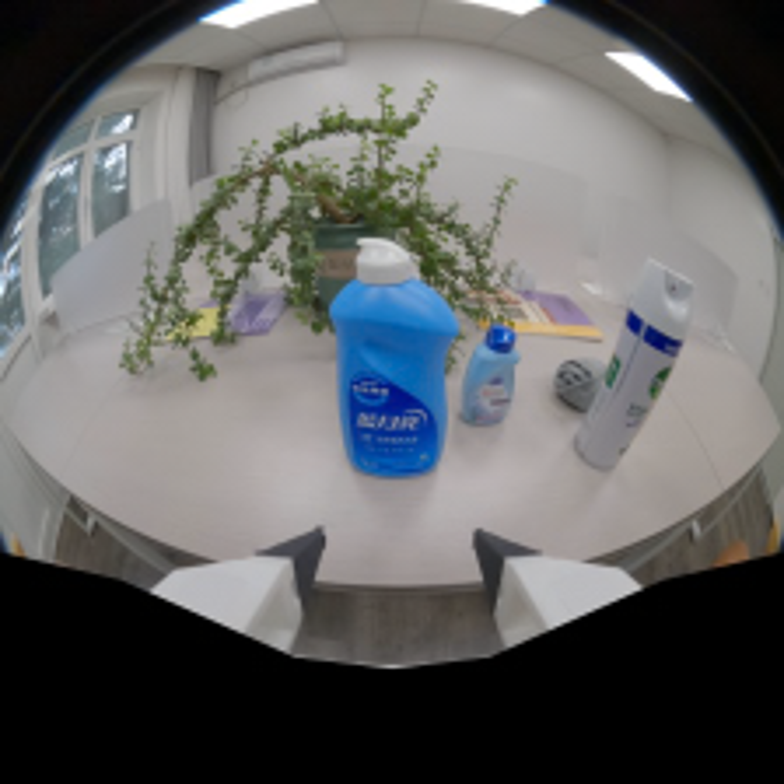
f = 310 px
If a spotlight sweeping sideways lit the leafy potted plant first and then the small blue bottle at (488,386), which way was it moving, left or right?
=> Right.
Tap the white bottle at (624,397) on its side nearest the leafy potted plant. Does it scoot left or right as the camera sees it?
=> Right.
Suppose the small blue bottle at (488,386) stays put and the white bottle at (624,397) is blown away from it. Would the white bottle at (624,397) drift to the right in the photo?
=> Yes.
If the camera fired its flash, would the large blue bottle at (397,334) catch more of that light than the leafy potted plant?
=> Yes.
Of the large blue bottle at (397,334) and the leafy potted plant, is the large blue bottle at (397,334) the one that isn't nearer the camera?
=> No.
